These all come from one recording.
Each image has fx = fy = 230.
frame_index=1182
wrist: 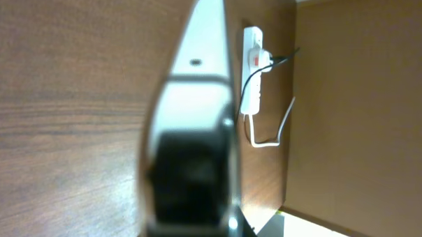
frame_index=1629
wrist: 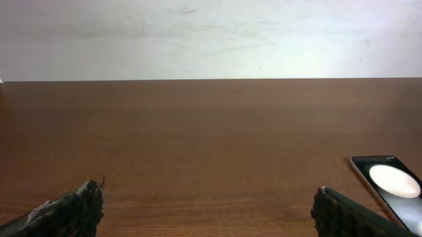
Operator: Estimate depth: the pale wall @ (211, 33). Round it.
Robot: 0.55 m
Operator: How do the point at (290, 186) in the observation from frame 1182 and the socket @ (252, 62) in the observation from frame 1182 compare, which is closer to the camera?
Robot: the socket @ (252, 62) in the observation from frame 1182
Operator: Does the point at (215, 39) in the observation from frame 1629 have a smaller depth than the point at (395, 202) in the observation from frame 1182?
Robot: yes
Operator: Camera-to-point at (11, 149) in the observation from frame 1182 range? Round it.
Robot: 0.21 m
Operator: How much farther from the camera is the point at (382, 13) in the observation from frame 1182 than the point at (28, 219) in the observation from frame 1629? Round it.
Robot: 0.63 m
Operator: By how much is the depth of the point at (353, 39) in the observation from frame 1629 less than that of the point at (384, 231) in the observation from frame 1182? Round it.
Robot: 0.16 m
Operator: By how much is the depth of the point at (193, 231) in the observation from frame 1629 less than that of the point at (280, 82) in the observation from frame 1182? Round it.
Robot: 0.50 m
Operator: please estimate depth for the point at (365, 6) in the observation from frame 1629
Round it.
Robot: 0.52 m
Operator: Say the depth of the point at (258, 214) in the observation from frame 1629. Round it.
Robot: 0.27 m
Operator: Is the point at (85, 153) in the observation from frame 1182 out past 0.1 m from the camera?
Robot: yes
